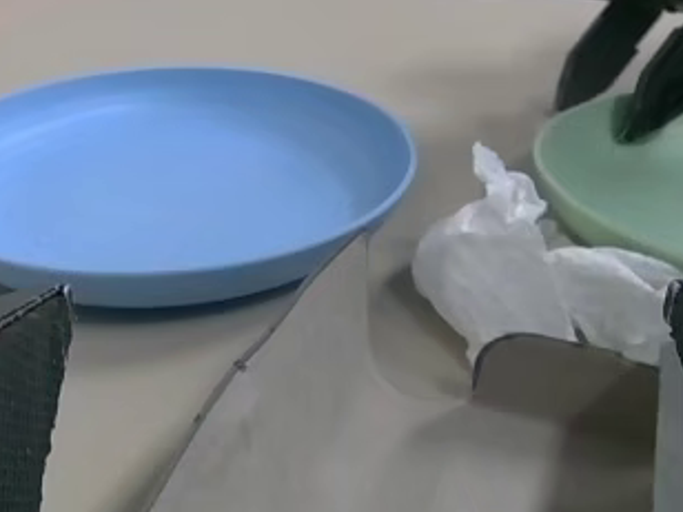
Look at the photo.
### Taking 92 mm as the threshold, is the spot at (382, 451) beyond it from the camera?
Yes

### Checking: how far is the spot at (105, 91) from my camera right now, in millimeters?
About 403 mm

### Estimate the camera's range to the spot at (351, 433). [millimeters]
About 214 mm

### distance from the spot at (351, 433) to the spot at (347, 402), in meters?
About 0.009 m

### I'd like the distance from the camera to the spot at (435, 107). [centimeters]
About 42.4 cm

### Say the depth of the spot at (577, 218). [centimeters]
About 28.8 cm

